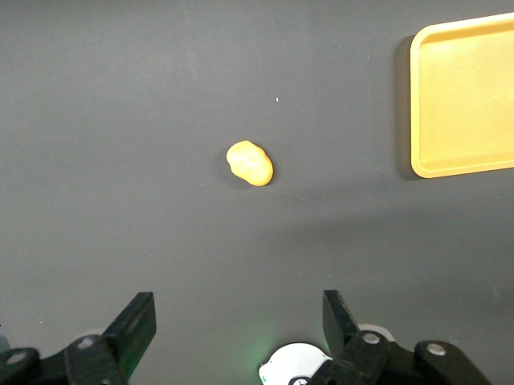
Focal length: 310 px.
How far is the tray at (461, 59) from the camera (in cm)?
53.6
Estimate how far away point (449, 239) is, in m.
0.649
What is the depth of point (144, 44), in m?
0.555
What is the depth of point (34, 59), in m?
0.564
